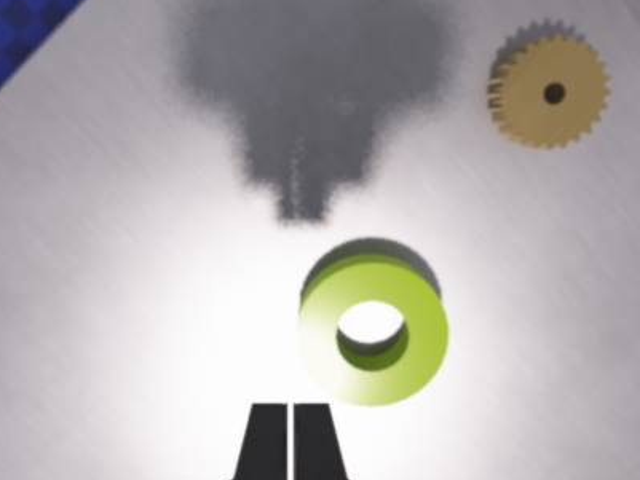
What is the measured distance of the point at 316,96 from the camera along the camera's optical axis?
0.281 m

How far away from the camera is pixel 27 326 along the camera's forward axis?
0.297 metres

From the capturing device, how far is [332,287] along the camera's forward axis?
277 millimetres

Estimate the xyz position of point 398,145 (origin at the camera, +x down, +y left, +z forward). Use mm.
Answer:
(-40, -33, 285)

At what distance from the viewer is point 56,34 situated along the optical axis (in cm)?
27.4

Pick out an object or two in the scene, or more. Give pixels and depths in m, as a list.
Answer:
- gear [565,93]: 0.265 m

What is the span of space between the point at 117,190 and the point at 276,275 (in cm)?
8.1

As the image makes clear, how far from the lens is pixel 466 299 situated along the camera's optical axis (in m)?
0.298

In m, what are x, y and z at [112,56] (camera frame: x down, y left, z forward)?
(-0.078, 0.089, 0.276)

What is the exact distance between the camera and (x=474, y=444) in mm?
311

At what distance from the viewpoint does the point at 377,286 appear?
0.277m

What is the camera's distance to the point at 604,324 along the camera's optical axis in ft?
0.989
